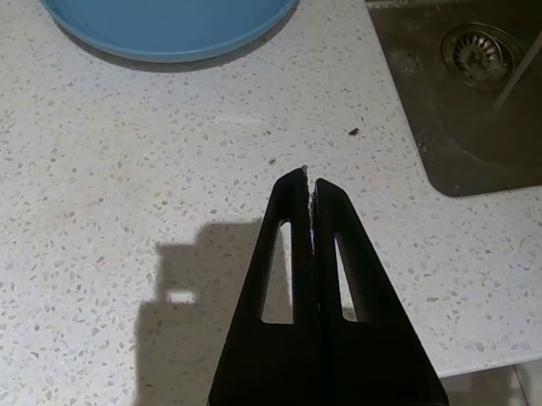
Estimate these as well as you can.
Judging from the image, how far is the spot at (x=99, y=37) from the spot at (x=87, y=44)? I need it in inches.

0.6 inches

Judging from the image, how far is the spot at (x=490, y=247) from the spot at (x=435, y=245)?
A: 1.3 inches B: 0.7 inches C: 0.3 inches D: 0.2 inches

A

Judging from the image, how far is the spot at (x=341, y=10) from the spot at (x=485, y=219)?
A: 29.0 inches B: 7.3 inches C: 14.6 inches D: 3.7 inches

B

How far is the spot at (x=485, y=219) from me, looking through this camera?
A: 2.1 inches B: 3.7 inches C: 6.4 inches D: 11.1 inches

D

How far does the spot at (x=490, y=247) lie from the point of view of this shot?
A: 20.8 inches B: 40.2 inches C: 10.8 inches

C

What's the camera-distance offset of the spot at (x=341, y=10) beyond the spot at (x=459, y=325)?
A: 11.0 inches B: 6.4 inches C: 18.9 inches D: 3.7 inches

D

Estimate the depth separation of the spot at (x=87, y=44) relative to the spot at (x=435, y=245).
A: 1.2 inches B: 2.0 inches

B

